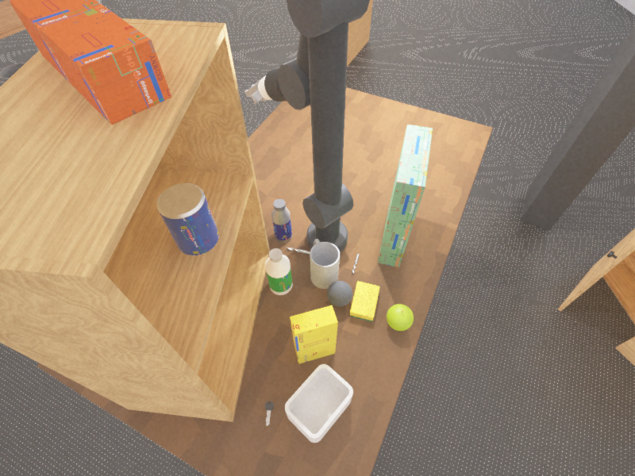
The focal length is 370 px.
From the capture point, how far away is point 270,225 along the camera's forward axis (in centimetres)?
107.4

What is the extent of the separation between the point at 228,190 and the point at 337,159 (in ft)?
0.760

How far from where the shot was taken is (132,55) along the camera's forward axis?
0.377 metres

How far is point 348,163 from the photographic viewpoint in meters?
1.223

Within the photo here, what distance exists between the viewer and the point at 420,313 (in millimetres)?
911

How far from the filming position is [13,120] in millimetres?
410

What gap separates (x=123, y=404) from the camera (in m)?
0.743

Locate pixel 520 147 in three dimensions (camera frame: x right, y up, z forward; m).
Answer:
(1.274, 0.571, 2.351)

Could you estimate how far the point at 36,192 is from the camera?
347 mm

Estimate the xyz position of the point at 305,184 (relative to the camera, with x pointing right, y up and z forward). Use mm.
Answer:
(-36, 168, 1170)

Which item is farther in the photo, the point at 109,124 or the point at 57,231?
the point at 109,124

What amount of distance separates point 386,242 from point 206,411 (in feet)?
1.761

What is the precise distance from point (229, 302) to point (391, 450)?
914 millimetres

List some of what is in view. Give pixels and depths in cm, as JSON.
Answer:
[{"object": "box", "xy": [314, 334], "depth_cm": 72.8}, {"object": "sponge", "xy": [364, 301], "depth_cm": 90.3}]

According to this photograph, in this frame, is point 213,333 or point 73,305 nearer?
point 73,305

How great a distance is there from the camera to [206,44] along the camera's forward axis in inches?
19.91

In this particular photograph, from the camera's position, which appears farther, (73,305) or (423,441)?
(423,441)

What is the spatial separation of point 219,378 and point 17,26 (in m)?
1.116
